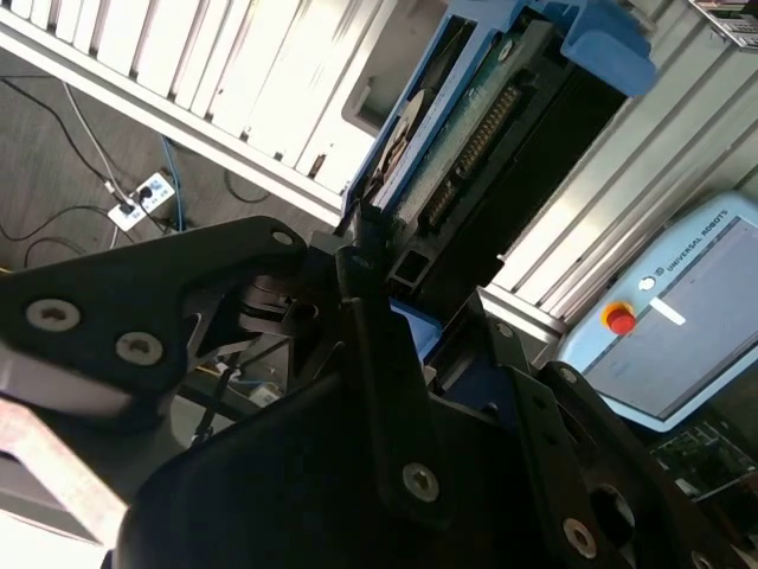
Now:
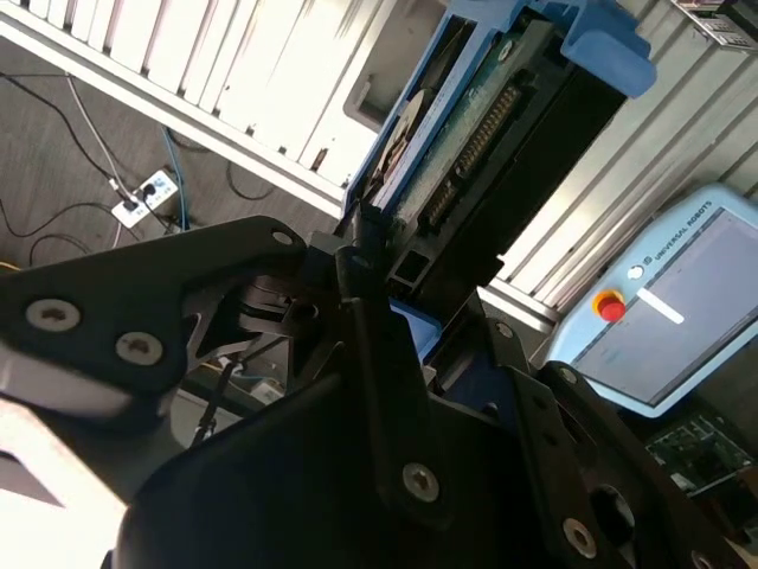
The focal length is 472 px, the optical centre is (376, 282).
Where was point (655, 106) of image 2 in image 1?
[668, 110]
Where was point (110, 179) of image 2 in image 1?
[106, 182]
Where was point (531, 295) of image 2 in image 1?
[536, 306]
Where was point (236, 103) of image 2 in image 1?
[229, 109]
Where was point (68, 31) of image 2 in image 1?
[52, 32]
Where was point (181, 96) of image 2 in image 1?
[172, 100]
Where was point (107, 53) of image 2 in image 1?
[93, 56]
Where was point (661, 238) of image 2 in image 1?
[674, 248]
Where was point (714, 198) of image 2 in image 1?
[730, 207]
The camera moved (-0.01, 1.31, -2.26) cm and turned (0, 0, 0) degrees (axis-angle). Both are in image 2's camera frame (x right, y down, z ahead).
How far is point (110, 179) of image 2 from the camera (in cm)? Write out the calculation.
Same point in image 1: (106, 182)
Lens distortion: small
Corrected for the turn = (106, 182) rotated by (0, 0, 0) degrees = (106, 182)
Parallax in x = 106 - 110 = -4 px, too small to triangulate
Depth by eye ~ 142.6 cm
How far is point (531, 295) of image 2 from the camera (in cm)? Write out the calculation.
Same point in image 1: (536, 306)
Lens distortion: small
Corrected for the turn = (536, 306) rotated by (0, 0, 0) degrees = (536, 306)
Parallax in y = 306 - 295 = 11 px
Pixels from centre = 306 - 282 = 24 px
Depth = (focal length * move down - pixels from centre * move ahead) / parallax = (472 * 1.31 - 24 * (-2.26)) / 11 = (618.32 - (-54.24)) / 11 = 672.56 / 11 = 61.1 cm
